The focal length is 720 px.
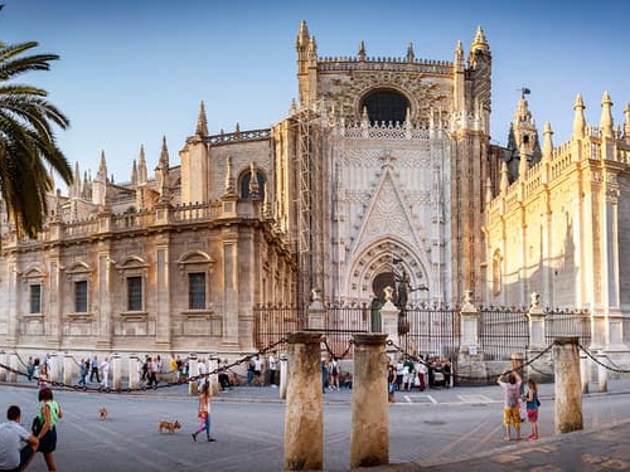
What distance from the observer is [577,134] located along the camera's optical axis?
82.6ft

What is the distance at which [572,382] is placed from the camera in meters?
11.4

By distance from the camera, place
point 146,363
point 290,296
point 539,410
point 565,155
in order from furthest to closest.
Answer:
point 290,296, point 565,155, point 146,363, point 539,410

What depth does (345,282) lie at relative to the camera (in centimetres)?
3597

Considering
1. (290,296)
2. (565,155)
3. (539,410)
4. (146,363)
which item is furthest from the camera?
(290,296)

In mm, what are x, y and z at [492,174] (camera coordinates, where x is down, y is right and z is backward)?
(-3273, 9385, -38345)

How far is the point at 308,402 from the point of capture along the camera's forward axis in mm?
8750

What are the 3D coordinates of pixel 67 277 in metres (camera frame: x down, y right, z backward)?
(1.55, -9.24, -26.95)

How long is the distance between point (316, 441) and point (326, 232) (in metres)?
27.3

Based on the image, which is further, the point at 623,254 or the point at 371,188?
the point at 371,188

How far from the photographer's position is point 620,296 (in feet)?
80.0

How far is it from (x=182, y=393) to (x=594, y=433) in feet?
41.5

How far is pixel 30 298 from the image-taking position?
28.4 metres

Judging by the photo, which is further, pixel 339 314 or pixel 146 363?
pixel 339 314

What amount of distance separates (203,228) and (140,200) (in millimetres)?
16761

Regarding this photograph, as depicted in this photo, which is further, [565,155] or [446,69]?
[446,69]

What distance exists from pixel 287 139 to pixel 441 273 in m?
10.3

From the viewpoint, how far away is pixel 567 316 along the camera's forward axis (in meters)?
24.8

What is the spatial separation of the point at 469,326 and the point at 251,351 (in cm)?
696

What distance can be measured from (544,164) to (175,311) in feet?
51.0

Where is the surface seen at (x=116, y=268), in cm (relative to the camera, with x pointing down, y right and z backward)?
(116, -703, -2559)

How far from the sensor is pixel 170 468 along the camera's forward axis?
981 cm

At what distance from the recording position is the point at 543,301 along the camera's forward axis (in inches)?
1109
